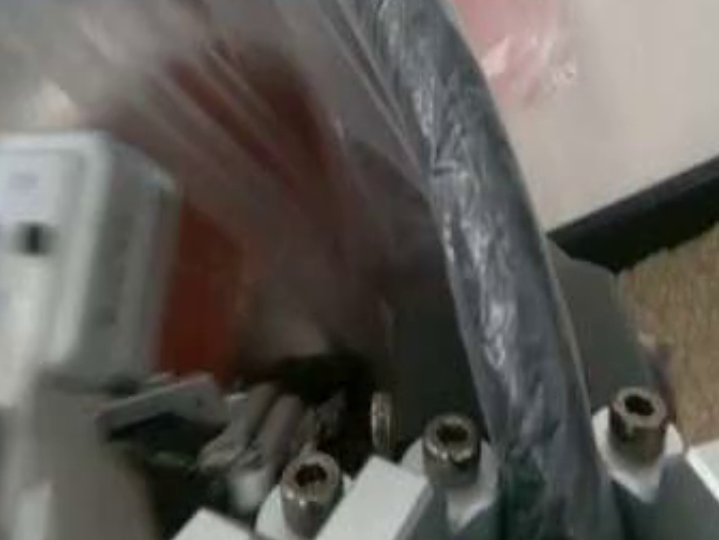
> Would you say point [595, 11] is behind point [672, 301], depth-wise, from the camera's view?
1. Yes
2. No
2
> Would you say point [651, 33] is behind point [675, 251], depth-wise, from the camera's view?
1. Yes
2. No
2
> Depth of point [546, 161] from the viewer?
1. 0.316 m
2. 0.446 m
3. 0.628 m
2
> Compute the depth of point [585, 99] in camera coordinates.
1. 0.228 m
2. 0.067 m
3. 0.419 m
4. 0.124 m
3
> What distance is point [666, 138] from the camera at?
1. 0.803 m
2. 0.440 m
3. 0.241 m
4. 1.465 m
2
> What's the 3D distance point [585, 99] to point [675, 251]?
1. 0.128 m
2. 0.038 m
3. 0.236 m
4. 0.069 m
1
